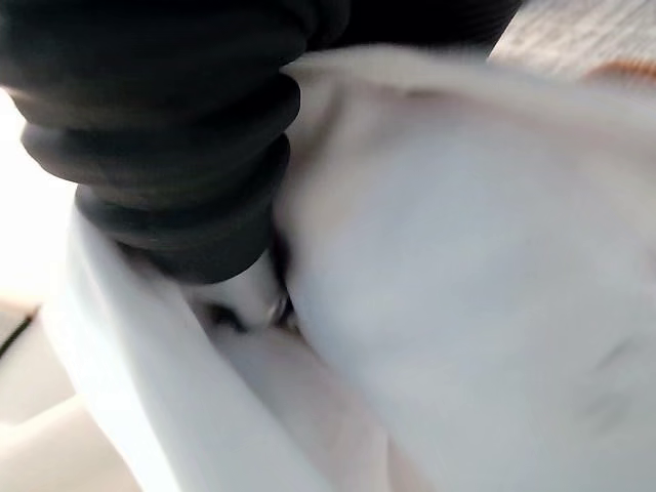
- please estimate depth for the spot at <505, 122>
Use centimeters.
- 8cm
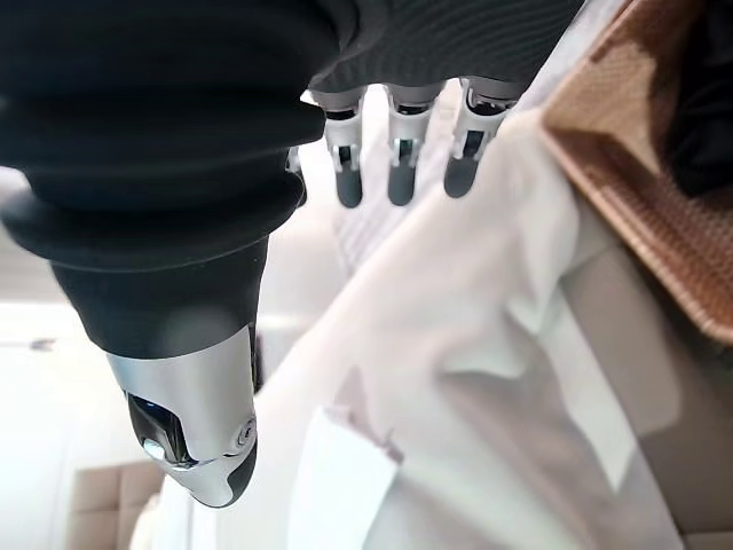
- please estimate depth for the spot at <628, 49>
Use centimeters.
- 34cm
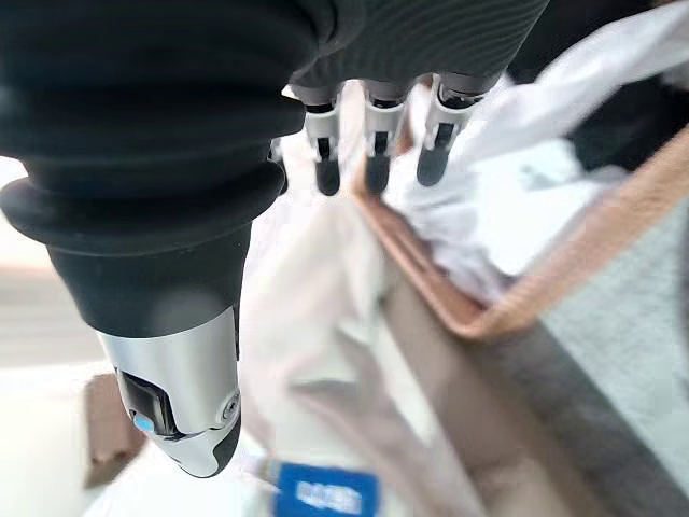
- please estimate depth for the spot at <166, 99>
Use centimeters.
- 4cm
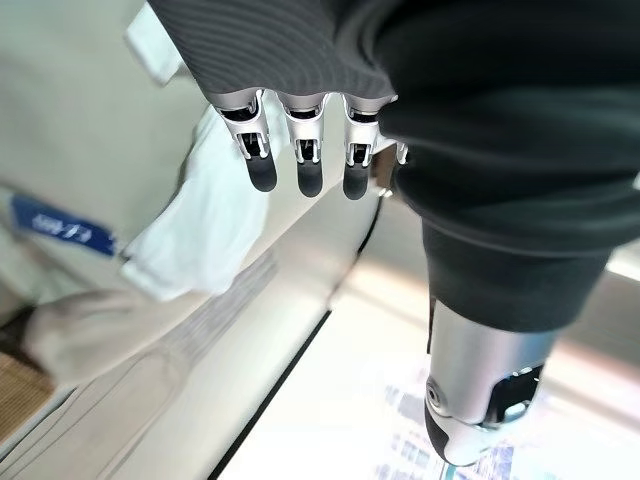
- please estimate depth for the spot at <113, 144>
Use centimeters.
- 30cm
